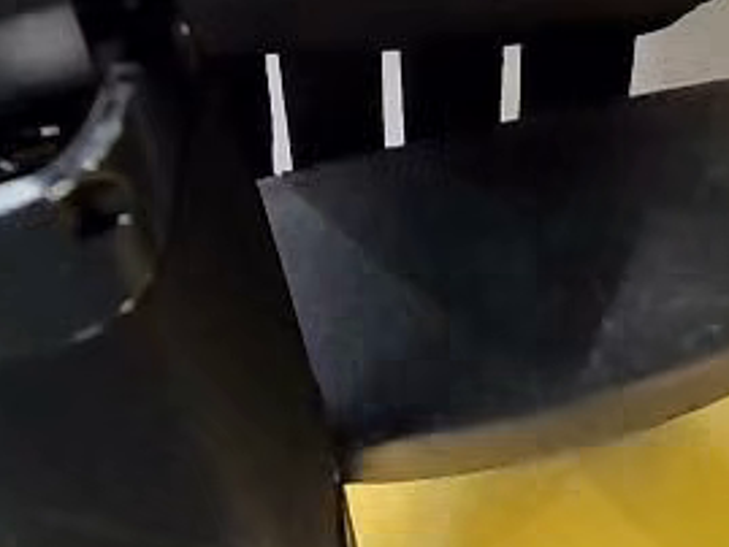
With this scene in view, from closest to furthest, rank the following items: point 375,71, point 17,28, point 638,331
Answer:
point 17,28
point 638,331
point 375,71

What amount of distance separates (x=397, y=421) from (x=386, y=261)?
1.7 cm

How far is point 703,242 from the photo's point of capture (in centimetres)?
9.1

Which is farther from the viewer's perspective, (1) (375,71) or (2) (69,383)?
(1) (375,71)

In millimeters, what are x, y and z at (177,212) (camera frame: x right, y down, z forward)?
(-14, -5, 62)

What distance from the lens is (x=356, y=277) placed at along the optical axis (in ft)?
0.29

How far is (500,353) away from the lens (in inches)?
3.39

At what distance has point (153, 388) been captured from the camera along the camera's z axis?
0.200 feet

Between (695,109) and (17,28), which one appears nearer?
(17,28)

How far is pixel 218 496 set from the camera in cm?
6.7

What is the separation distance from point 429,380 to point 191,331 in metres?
0.03

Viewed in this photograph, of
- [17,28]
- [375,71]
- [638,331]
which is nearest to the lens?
[17,28]

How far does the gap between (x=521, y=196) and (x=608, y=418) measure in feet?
0.09

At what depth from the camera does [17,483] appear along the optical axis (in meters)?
0.06

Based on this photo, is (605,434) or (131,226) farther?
(605,434)

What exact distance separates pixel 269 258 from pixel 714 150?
0.185ft

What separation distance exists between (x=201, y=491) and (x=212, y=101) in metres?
0.03

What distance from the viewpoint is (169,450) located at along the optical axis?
2.49 inches

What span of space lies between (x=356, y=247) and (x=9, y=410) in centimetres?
4.2

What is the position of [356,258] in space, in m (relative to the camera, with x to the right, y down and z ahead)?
(-0.001, -0.002, 0.090)

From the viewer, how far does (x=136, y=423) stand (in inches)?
2.42

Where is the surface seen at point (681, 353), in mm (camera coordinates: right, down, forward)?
(34, 8, 87)

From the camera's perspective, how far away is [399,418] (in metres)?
0.09
